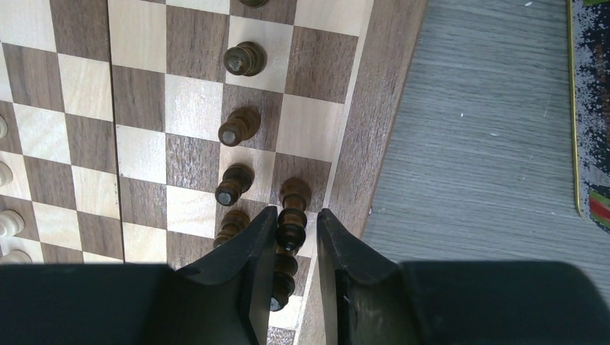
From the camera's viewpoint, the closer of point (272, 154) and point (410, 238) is point (272, 154).
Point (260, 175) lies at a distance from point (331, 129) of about 0.046 metres.
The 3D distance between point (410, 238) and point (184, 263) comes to 0.146 metres.
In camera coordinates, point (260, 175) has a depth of 0.169 metres.
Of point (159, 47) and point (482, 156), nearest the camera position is point (159, 47).
